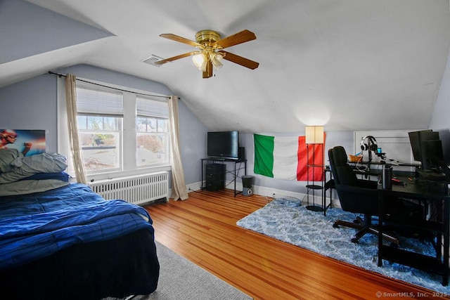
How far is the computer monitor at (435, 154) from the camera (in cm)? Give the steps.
Endpoints: (433, 139), (433, 168)
Real span ~ 30.3 cm
Apparent span = 168 - 139 = 29 px
Focal length ~ 200 px
Distance = focal length * real span / apparent span = 200 * 30.3 / 29 = 209.0 cm
